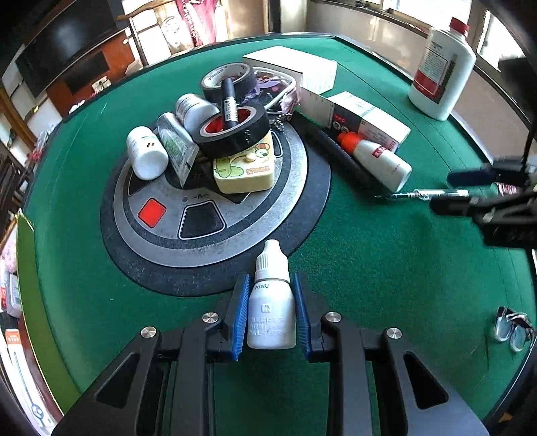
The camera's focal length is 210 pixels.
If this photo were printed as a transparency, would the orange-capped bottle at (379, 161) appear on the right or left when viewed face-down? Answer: Left
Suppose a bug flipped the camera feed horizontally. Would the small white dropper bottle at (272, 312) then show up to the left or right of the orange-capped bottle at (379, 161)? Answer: Right
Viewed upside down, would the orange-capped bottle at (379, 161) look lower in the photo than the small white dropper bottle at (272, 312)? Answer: Yes
